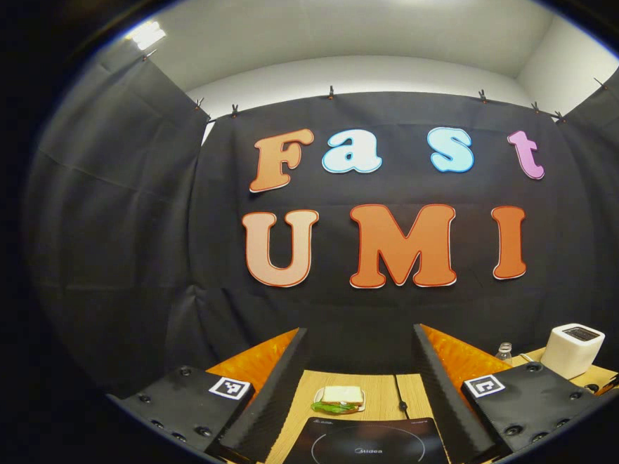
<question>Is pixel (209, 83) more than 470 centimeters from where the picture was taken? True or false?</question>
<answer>False.</answer>
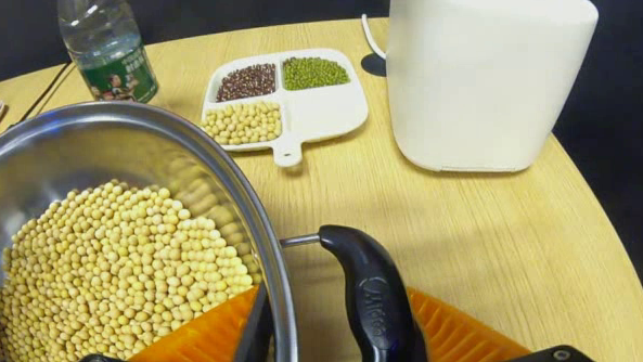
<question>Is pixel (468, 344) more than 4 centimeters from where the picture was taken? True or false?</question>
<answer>True.</answer>
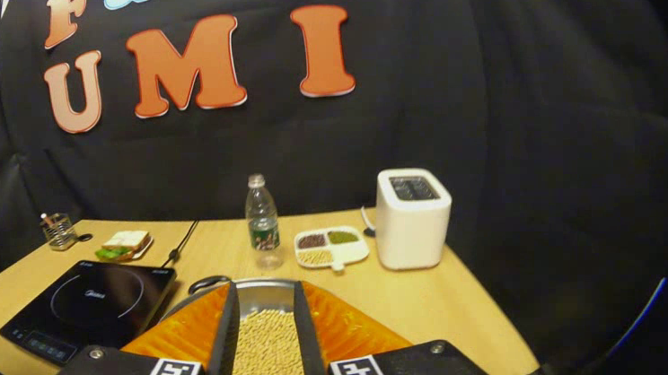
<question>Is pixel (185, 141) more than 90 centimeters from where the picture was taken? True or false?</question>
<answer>False.</answer>
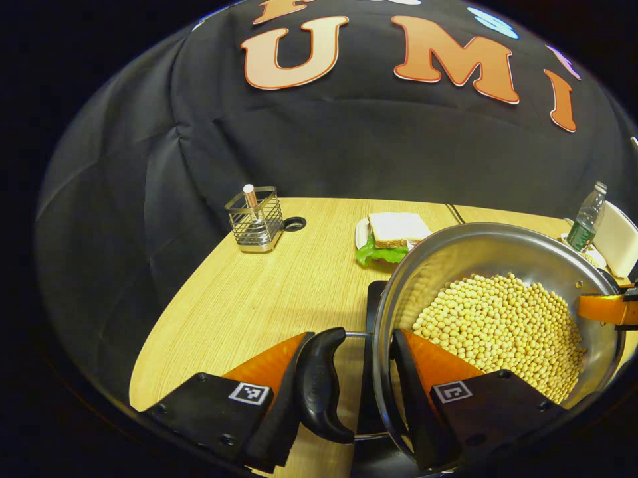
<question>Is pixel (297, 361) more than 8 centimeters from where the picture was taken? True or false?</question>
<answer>True.</answer>
